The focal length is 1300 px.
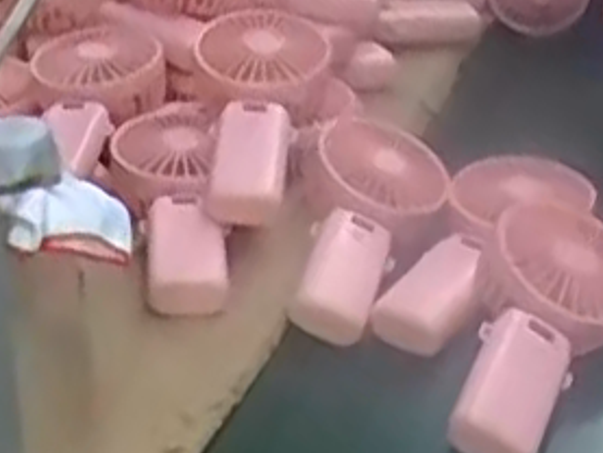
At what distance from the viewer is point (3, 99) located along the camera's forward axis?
88.5 centimetres

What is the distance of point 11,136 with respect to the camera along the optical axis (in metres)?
0.513

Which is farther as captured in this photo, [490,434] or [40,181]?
[490,434]

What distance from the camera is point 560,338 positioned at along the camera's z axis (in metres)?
0.684

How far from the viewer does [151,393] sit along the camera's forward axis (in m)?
0.647

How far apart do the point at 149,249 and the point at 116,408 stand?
0.133 m

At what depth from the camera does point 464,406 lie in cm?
62.6

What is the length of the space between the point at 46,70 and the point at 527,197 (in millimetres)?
315

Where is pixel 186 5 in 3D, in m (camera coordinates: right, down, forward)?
(-0.080, -0.153, 0.911)

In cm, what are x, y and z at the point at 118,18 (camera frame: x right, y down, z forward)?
(-12.5, -14.2, 89.7)

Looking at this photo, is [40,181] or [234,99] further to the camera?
[234,99]

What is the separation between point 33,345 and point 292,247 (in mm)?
224

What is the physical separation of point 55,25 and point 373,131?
0.837 ft

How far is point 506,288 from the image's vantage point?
2.275ft

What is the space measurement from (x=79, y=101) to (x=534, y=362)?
1.109 feet

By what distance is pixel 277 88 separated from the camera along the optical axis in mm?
823

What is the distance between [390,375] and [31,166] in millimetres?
260

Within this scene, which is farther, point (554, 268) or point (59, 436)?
point (554, 268)

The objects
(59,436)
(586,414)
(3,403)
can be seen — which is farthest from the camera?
(586,414)

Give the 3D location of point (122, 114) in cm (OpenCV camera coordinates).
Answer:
(-11.6, -7.3, 85.1)

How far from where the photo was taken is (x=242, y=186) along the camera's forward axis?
0.747m

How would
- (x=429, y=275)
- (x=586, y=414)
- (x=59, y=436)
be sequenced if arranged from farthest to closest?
(x=429, y=275) → (x=586, y=414) → (x=59, y=436)

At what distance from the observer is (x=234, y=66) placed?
813mm
